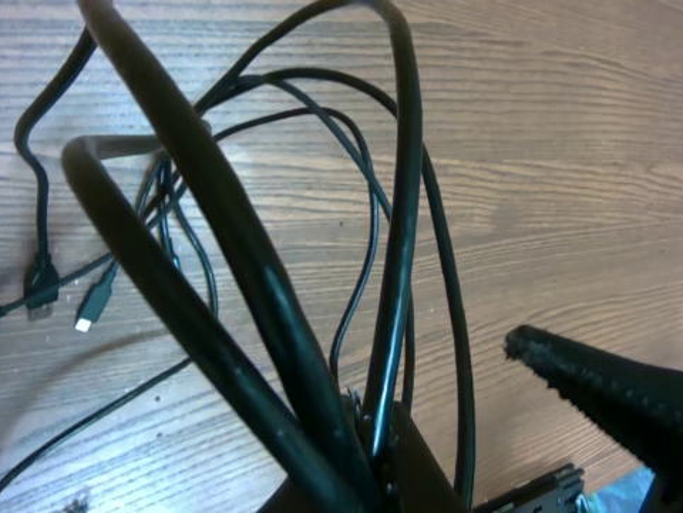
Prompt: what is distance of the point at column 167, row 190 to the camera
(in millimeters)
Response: 319 mm

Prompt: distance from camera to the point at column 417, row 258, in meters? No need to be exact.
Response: 0.42 m

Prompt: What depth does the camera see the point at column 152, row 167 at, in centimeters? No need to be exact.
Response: 32 cm

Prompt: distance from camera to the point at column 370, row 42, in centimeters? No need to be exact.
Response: 38 cm

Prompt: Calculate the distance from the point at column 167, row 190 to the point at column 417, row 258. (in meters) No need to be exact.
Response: 0.22 m

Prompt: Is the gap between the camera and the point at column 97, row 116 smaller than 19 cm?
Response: No

